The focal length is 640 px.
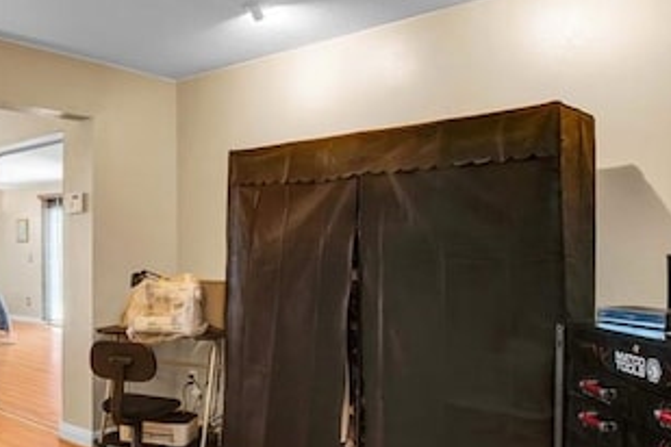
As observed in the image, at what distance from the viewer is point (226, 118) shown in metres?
4.45

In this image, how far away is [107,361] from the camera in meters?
3.42

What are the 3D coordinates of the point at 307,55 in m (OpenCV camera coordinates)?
(-0.21, -1.04, 4.11)

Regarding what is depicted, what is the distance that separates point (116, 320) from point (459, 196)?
8.41ft

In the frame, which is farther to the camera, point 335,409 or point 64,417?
point 64,417

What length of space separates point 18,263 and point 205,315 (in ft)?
25.3

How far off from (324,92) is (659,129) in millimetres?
1729

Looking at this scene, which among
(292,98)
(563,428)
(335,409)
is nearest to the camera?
(563,428)

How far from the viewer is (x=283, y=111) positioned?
13.7ft

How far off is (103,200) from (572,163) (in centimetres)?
285

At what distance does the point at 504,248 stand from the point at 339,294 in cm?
82

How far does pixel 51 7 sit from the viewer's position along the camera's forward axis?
3.21m

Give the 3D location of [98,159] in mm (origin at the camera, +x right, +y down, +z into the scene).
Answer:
(-1623, -446, 4176)

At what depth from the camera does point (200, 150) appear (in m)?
4.58

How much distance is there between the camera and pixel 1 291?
9700mm

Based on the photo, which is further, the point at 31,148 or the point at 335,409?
the point at 31,148

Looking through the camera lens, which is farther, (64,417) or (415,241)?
(64,417)

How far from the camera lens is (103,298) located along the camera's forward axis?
4.15 m

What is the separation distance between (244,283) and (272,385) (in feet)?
1.95

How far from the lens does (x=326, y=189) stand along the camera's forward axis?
11.0 feet

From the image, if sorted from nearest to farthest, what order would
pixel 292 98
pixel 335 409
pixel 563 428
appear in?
pixel 563 428 < pixel 335 409 < pixel 292 98

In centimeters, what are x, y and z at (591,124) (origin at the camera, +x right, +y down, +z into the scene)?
(104, -40, 305)

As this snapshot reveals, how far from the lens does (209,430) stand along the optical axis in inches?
156
